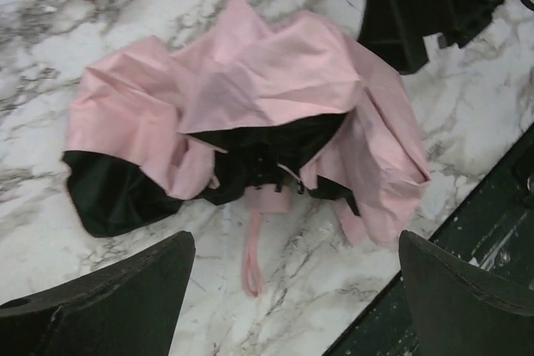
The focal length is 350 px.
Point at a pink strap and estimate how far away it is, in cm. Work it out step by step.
Location: (253, 282)
Edges: (251, 214), (253, 296)
Span in pixels = √((253 − 251)² + (296 − 214)²) = 82 px
Actual span ≈ 7.6 cm
Distance = focal length × actual span ÷ span in pixels = 350 × 7.6 ÷ 82 = 32.4 cm
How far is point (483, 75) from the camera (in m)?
0.415
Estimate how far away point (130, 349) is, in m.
0.095
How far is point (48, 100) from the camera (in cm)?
29.1
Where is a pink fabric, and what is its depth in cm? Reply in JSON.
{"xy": [258, 75], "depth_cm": 12.6}
